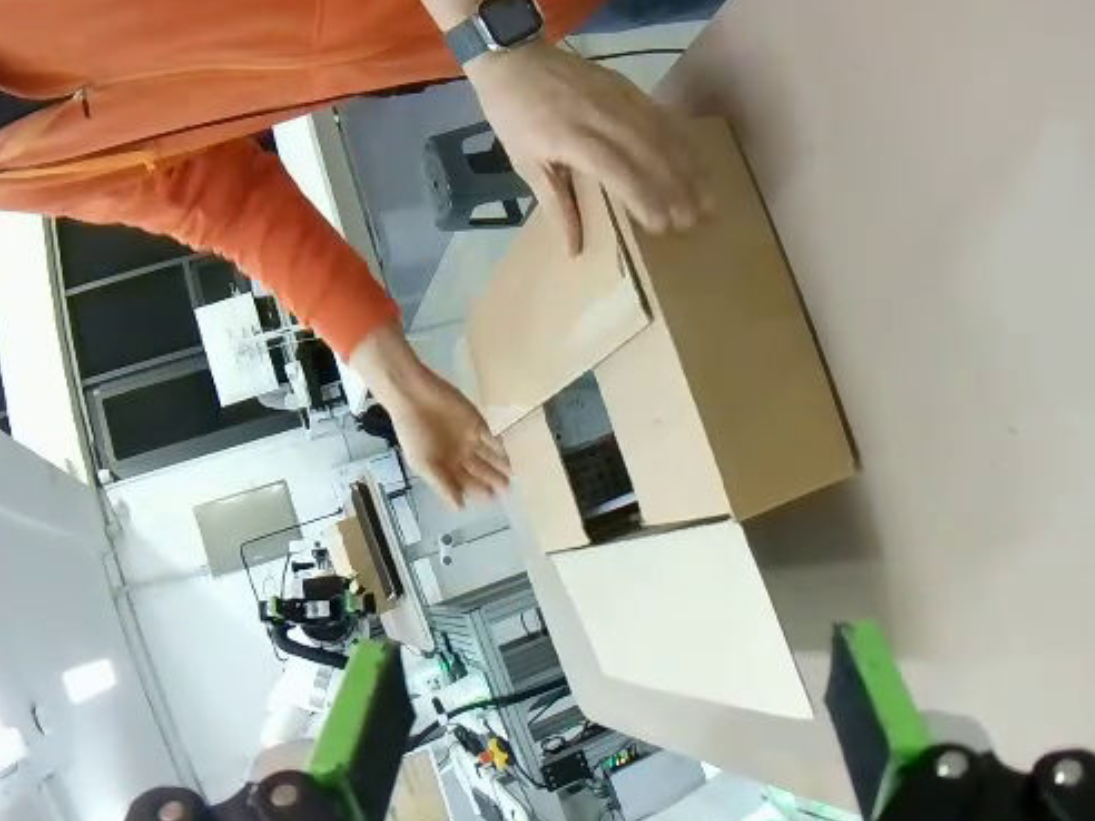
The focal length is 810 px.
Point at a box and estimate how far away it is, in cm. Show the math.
Position in the image: (657, 394)
Opposite edges: (578, 200), (789, 715)
Span in the image = √((789 − 578)² + (715 − 200)²) = 557 px
Actual span ≈ 34.8 cm
Distance from the camera = focal length × actual span / span in the image = 810 × 34.8 / 557 = 50.6 cm
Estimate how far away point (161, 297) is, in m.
5.666
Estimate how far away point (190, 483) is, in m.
5.441
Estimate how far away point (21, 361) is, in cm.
509.8
